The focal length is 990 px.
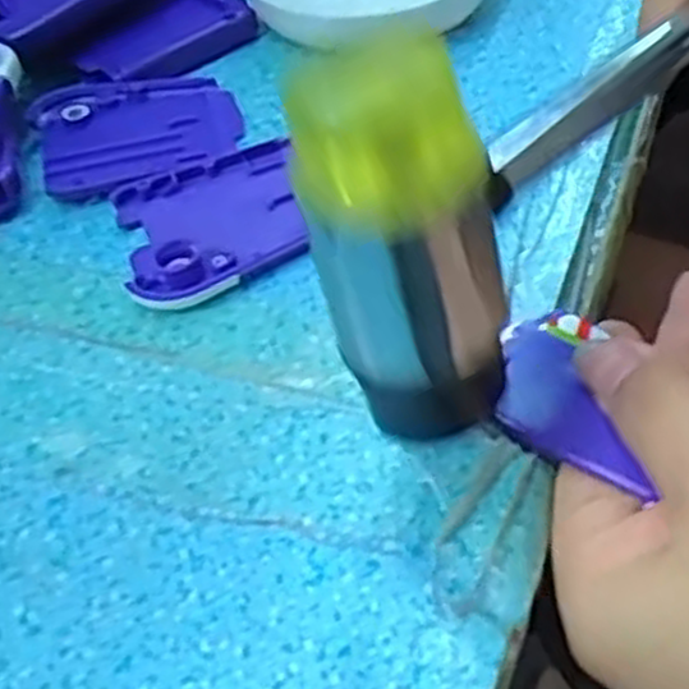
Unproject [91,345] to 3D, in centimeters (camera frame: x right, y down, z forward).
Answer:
(-6.3, -0.1, 26.7)

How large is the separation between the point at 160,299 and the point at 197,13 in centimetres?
13.4

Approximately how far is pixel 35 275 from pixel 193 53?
103 mm

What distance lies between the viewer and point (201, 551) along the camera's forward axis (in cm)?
22.4

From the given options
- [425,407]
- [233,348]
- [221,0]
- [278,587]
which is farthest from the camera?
[221,0]

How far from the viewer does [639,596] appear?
7.15 inches

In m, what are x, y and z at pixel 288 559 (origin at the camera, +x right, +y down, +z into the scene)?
(-0.010, 0.043, 0.219)

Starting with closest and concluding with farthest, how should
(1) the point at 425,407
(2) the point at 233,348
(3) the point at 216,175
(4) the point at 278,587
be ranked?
(1) the point at 425,407 < (4) the point at 278,587 < (2) the point at 233,348 < (3) the point at 216,175

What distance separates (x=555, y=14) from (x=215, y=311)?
0.172 m

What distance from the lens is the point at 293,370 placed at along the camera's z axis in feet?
0.828

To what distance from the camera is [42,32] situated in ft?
1.110

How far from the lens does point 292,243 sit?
0.903ft

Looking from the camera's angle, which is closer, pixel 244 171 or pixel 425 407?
pixel 425 407

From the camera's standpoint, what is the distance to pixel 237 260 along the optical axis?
0.895 ft

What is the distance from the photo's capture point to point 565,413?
0.746 ft

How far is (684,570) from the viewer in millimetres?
174

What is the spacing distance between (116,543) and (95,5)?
0.197 m

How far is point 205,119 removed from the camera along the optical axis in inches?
12.80

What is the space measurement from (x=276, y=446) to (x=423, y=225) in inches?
3.48

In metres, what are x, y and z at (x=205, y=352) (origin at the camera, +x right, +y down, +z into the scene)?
(-0.034, 0.001, 0.260)

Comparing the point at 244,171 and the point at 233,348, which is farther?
the point at 244,171

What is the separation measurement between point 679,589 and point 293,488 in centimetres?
8.9

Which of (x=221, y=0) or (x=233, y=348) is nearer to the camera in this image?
(x=233, y=348)
